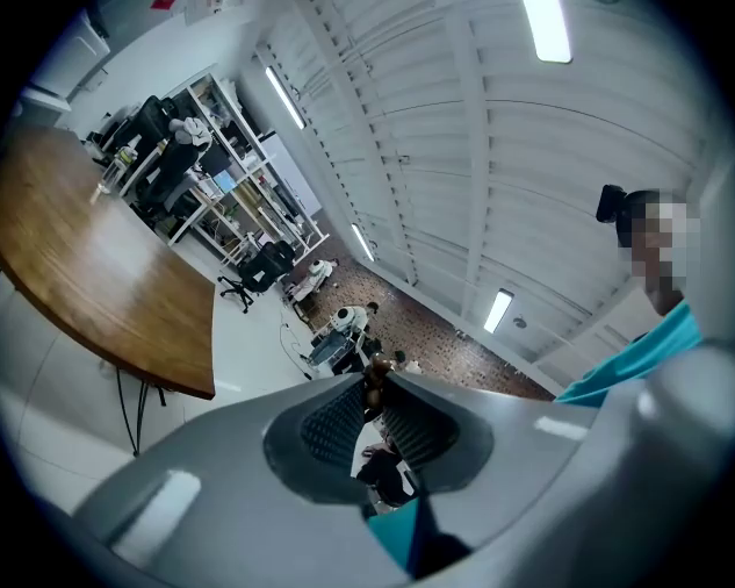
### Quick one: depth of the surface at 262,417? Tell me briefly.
Around 0.052 metres.

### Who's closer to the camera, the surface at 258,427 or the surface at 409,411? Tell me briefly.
The surface at 258,427, by the look of it.

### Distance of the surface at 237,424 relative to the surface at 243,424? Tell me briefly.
About 0.002 metres, straight-line.

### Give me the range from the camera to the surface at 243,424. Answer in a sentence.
Its depth is about 0.048 metres.

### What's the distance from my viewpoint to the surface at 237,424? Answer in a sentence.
It's 0.047 metres away.

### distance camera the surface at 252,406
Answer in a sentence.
I'd say 0.058 metres.

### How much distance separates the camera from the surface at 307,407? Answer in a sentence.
I'd say 0.062 metres.

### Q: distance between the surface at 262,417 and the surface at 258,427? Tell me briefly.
Roughly 0.004 metres in a straight line.

